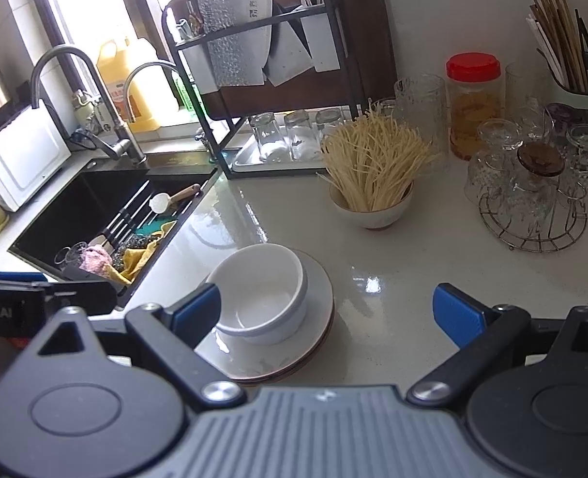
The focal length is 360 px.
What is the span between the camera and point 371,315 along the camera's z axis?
0.417 meters

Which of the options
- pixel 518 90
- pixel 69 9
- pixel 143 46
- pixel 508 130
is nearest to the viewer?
pixel 508 130

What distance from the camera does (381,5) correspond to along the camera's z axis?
484mm

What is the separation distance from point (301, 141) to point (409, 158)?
0.937 ft

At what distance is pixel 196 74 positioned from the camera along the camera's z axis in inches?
22.10

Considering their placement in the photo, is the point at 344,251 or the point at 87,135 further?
the point at 87,135

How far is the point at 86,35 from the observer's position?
960mm

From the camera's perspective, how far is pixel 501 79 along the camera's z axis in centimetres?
46.1

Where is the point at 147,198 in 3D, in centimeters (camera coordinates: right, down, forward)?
(-37.7, -9.6, 86.4)

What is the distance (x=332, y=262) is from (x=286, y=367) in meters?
0.191

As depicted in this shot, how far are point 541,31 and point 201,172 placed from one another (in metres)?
0.718

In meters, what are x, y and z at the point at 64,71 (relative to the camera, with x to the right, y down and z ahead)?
(-0.939, -0.625, 1.102)

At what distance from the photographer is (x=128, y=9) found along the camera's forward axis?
803mm

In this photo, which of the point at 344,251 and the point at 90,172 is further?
the point at 90,172

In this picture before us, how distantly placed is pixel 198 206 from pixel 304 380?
1.391 feet

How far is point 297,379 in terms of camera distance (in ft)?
1.258

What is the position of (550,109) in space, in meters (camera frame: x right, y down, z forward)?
(0.351, -0.171, 0.376)

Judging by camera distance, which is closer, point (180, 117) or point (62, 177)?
point (180, 117)

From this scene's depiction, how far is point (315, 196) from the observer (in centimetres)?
60.1

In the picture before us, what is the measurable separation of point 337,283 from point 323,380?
137 mm

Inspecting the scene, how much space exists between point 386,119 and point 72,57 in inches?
49.73

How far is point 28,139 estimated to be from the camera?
97.1cm

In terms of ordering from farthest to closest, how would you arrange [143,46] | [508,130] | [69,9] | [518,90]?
[69,9] → [143,46] → [518,90] → [508,130]
